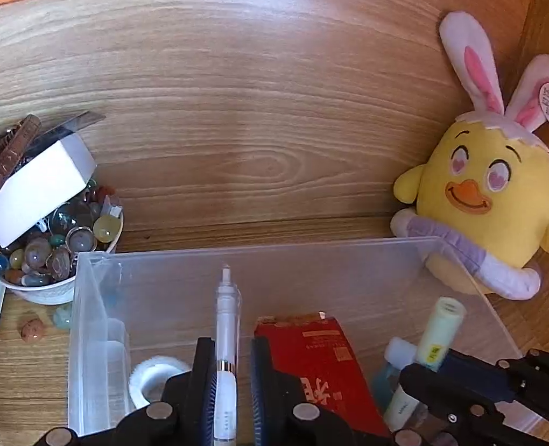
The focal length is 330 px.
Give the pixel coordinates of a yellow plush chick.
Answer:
(490,185)

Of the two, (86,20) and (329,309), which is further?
(329,309)

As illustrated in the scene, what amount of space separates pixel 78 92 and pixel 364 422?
0.28 metres

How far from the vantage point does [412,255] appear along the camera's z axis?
0.24 metres

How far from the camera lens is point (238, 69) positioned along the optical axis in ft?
0.76

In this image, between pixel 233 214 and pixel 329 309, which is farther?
pixel 233 214

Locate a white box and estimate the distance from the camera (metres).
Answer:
[38,191], 0.156 metres

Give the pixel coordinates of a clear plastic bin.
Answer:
[97, 304]

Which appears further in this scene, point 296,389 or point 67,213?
point 67,213

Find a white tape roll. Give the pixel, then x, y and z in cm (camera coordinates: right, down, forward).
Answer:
(150,379), at (-6.6, 8.3, 15.5)

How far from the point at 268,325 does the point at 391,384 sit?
0.307ft

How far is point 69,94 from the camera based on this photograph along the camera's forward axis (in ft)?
0.63

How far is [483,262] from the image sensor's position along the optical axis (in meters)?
0.23

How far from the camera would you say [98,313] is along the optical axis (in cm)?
15.9

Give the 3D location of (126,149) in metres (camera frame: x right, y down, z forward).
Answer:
(-0.114, -0.060, 0.237)

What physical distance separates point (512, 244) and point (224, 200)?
266 millimetres

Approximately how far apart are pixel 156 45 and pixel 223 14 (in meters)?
0.05

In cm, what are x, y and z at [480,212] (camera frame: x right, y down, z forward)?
(18.0, -1.4, 24.9)

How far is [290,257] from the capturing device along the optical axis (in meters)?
0.20

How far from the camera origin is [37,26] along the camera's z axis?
151 millimetres

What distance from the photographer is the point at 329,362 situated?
18.2 cm

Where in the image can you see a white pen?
(226, 325)
